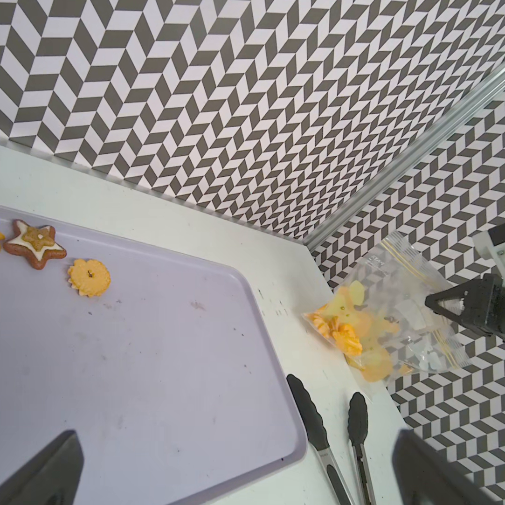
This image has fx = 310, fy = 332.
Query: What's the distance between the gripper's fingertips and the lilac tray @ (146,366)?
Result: I'd put it at 24.9 centimeters.
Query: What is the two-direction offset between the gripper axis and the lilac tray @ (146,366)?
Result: Move the gripper 7.4 centimeters left and 15.3 centimeters down.
